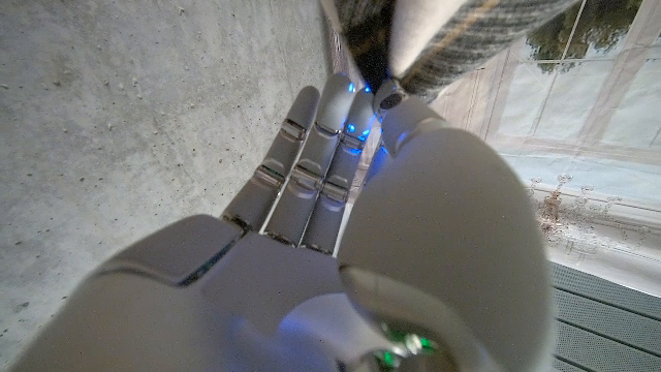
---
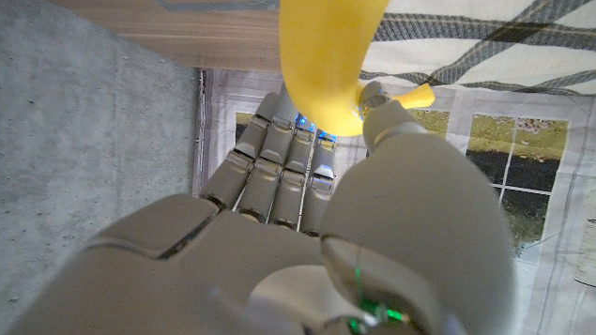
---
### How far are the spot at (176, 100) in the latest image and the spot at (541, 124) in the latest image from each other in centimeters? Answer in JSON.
{"answer_cm": 83.9}

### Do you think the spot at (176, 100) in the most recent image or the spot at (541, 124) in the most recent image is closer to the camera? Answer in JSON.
{"answer": "spot at (541, 124) in the most recent image"}

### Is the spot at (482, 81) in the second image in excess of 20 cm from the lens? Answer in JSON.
{"answer": true}

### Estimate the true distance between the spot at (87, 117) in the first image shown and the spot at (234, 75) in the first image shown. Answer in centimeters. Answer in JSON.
{"answer_cm": 26.5}

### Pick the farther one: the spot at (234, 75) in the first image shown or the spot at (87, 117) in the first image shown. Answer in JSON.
{"answer": "spot at (234, 75) in the first image shown"}

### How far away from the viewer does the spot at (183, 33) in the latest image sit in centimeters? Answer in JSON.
{"answer_cm": 38.5}

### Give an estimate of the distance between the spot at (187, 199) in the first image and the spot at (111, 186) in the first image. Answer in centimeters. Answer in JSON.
{"answer_cm": 12.1}

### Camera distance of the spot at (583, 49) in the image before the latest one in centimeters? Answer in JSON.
{"answer_cm": 46.6}

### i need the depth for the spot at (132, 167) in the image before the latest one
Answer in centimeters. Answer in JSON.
{"answer_cm": 38.2}

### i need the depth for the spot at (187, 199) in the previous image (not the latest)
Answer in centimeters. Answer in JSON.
{"answer_cm": 46.9}

